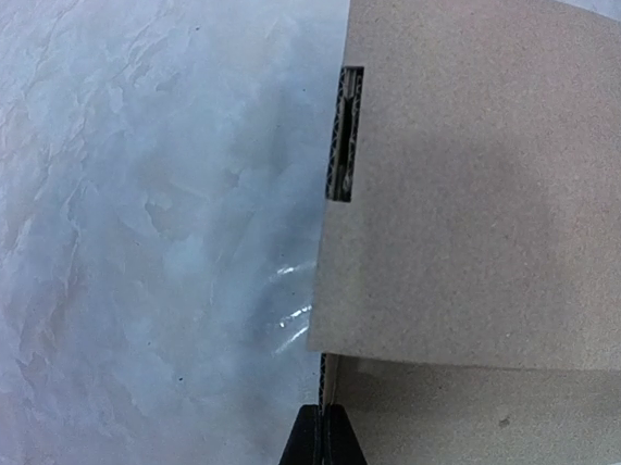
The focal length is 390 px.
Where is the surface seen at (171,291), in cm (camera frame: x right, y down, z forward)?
(-5.2, 2.2, 13.6)

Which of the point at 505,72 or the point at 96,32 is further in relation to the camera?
the point at 96,32

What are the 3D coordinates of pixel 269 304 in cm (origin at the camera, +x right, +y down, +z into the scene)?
(-1.4, 2.5, 13.0)

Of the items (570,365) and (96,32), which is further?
(96,32)

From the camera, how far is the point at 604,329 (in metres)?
0.06

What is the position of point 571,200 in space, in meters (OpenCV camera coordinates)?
(0.055, -0.007, 0.067)

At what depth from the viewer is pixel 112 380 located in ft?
0.45

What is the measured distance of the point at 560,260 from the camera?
67mm

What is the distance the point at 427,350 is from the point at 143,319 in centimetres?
11.1

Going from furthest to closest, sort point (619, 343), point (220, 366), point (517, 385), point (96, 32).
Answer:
1. point (96, 32)
2. point (220, 366)
3. point (517, 385)
4. point (619, 343)

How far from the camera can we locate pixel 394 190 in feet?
0.24

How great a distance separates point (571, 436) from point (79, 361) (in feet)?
0.66

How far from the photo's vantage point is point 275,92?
138mm

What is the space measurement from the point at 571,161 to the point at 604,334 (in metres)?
0.04

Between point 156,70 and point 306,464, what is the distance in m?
0.16

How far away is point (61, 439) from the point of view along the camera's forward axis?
13.7cm

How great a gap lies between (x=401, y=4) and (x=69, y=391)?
18.9 cm

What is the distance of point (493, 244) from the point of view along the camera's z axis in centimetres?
6.9

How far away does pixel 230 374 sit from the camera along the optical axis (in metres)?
0.13

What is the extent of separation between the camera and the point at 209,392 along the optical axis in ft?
0.42

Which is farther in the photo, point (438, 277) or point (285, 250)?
point (285, 250)

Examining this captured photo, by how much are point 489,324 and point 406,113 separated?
1.77 inches

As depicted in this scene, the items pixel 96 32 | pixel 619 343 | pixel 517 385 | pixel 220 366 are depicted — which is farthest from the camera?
pixel 96 32
